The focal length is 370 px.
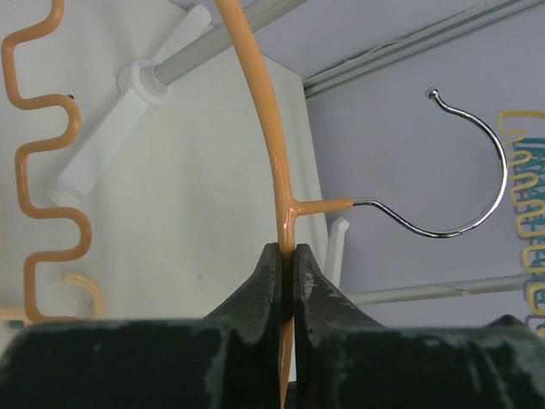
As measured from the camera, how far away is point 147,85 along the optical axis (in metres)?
0.427

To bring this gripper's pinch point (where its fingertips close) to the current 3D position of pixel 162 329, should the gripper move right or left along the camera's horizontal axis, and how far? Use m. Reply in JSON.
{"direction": "left", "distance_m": 0.017}

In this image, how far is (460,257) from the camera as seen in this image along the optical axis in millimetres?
667

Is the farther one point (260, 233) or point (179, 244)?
point (260, 233)

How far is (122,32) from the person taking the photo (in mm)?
450

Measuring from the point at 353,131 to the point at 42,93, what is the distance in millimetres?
588

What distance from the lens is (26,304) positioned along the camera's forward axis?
12.45 inches

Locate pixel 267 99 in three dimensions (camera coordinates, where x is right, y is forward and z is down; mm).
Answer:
(-1, 130, -37)

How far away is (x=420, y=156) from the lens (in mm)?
711

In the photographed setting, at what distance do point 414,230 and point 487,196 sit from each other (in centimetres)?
14.6

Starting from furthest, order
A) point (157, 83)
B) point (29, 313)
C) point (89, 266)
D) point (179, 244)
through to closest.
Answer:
1. point (179, 244)
2. point (157, 83)
3. point (89, 266)
4. point (29, 313)

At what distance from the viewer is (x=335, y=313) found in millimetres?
78

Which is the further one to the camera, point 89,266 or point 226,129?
point 226,129

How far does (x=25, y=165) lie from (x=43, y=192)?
0.027 m

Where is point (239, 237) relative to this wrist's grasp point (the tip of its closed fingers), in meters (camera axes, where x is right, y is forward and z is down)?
(-0.055, 0.399, 0.029)

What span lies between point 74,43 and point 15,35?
62mm

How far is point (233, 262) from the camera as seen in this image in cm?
52.6

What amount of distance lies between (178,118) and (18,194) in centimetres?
22.0

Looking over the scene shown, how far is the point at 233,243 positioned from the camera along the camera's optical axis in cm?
53.4

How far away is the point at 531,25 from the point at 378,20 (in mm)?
260

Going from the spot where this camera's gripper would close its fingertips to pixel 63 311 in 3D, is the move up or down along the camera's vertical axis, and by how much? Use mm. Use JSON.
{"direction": "down", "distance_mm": 77}

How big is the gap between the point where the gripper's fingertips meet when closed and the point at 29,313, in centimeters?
27.6

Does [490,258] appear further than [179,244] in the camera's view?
Yes

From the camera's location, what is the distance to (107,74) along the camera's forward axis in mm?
424

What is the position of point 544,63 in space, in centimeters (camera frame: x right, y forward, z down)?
(46.1, 59.1, -23.9)

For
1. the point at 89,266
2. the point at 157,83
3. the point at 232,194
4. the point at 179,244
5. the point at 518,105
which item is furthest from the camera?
the point at 518,105

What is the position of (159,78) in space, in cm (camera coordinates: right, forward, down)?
(-12.6, 42.1, -14.1)
